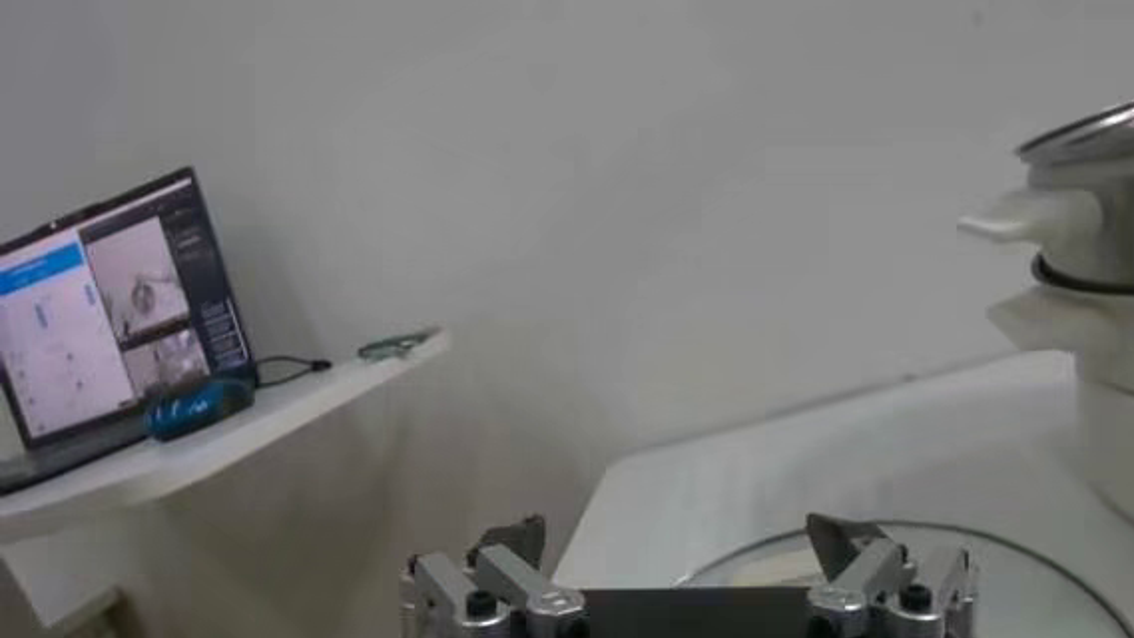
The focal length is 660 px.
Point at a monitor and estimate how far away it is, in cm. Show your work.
Position in the image: (122, 327)
Edges: (78, 212), (139, 406)
Span in the image = sqrt((139 - 78)^2 + (406 - 212)^2) = 203 px
Physical span: about 24.0 cm
Depth = focal length * physical span / span in the image = 660 * 24.0 / 203 = 78.0 cm
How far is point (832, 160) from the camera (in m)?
0.655
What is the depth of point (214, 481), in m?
0.924
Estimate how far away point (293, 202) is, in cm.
78.1
